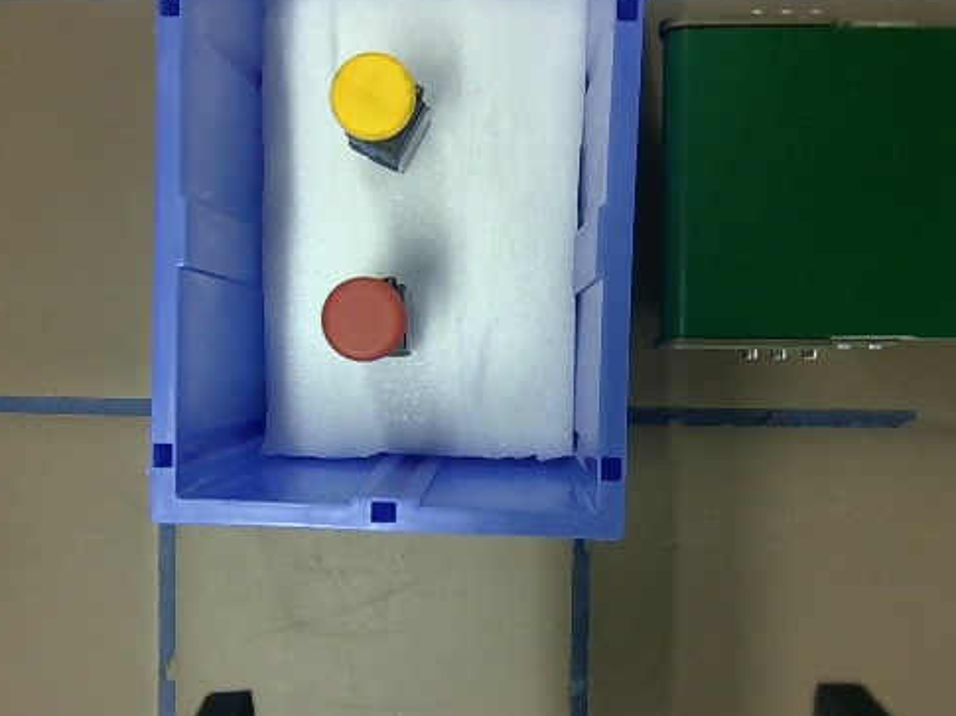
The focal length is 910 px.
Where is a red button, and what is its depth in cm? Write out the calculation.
Location: (365, 316)
Edges: (322, 318), (405, 318)
Span in pixels = 405 − 322 = 83 px
Physical span ≈ 3.8 cm
Depth = focal length × physical span ÷ span in pixels = 910 × 3.8 ÷ 83 = 41.7 cm
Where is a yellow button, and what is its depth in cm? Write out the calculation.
Location: (375, 89)
Edges: (373, 52), (373, 141)
Span in pixels = 141 − 52 = 89 px
Physical span ≈ 4.0 cm
Depth = focal length × physical span ÷ span in pixels = 910 × 4.0 ÷ 89 = 40.9 cm
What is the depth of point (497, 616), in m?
0.53
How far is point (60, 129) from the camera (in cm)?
52.9
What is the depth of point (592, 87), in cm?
45.4
